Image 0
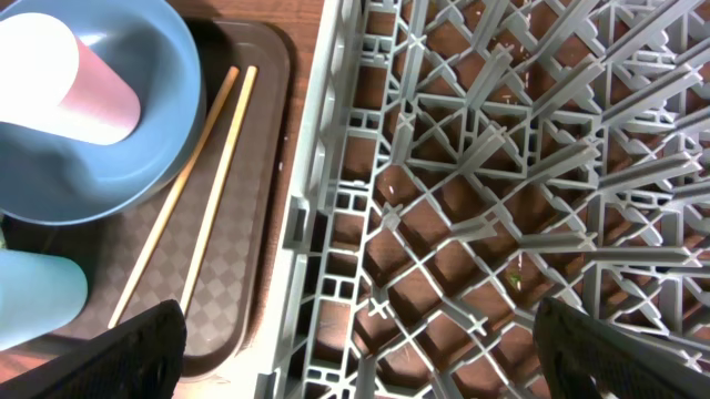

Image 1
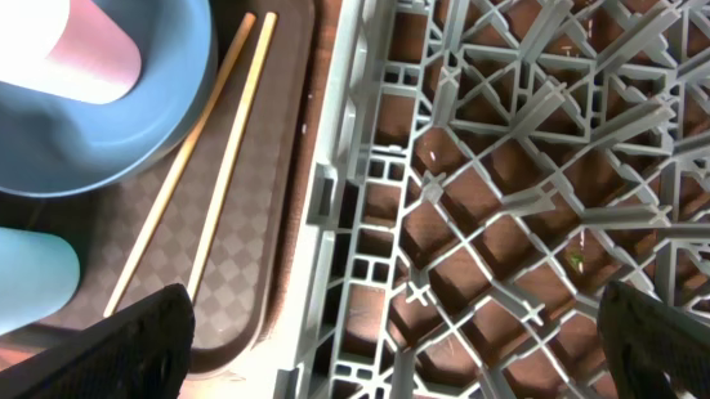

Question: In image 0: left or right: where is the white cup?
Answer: left

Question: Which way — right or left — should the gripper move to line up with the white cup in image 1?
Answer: left

